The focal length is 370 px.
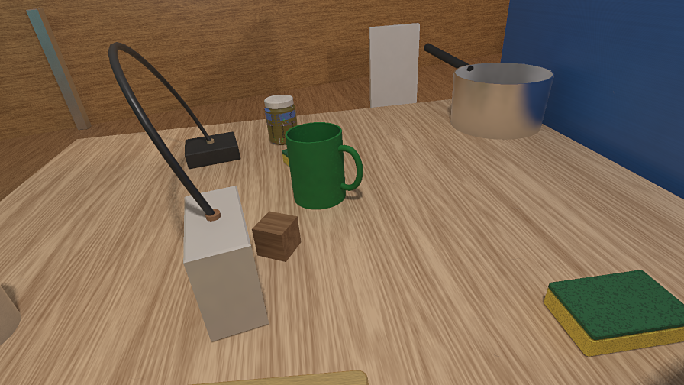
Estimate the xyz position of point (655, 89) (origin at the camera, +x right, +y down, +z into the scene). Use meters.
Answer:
(0.505, -0.165, 0.601)

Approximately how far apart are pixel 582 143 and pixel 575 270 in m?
0.440

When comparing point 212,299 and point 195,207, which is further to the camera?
point 195,207

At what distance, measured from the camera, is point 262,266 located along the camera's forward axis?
47.8 cm

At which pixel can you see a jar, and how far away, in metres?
(279, 117), 0.785 metres

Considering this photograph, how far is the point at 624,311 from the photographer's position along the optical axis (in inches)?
13.73

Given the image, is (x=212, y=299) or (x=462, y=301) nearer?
(x=212, y=299)

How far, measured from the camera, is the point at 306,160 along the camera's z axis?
1.787ft

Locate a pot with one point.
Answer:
(497, 101)

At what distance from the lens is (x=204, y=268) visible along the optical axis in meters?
0.337

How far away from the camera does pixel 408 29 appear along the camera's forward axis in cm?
248.4

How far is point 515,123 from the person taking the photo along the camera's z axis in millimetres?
759

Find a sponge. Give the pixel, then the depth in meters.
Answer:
(616,312), 0.348 meters

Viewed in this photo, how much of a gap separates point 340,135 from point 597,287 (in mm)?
362

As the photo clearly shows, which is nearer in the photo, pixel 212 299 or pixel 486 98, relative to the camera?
pixel 212 299

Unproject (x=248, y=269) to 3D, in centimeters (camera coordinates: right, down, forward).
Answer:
(-8.9, 7.3, 35.4)

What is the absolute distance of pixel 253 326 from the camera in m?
0.389

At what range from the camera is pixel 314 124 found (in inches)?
23.74

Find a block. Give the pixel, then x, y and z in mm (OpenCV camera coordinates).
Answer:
[276, 236], at (-81, 55, 465)

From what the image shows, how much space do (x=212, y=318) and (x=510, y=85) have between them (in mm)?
662

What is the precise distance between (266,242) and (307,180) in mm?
126
